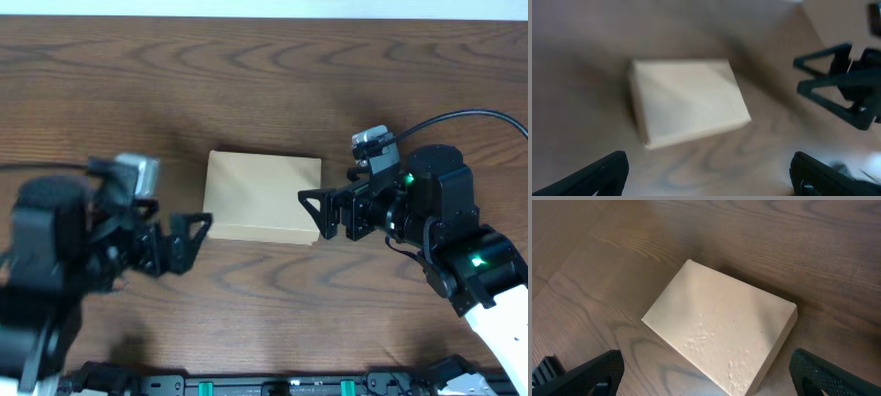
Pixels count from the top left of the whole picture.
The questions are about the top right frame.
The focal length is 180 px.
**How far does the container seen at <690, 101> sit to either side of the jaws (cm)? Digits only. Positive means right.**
-3.0

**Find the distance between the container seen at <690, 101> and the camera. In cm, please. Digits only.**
31.1

